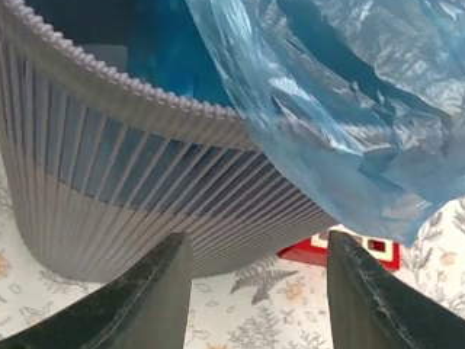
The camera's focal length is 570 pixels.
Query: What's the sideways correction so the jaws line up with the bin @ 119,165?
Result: Left: 4.7 centimetres.
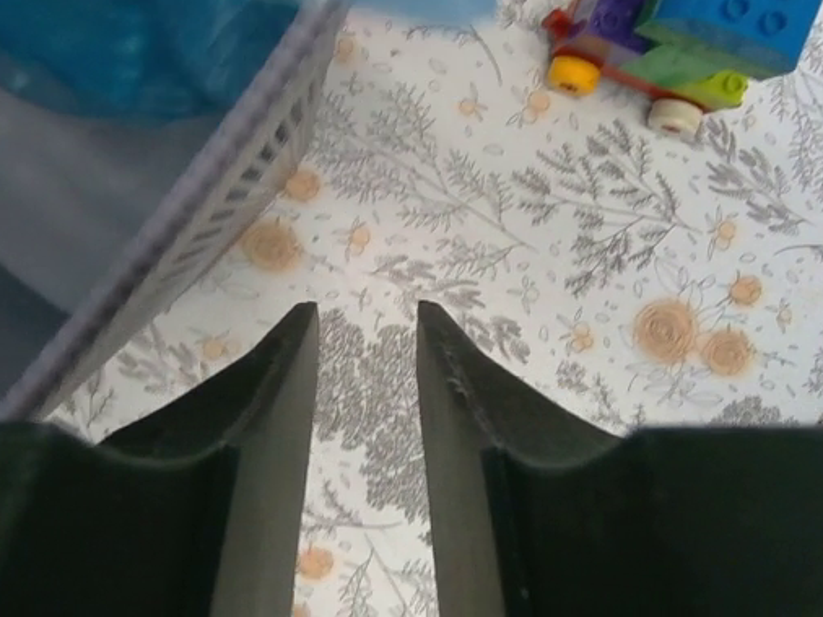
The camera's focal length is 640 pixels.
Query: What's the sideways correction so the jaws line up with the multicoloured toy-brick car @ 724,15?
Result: Right: 14.1 centimetres.
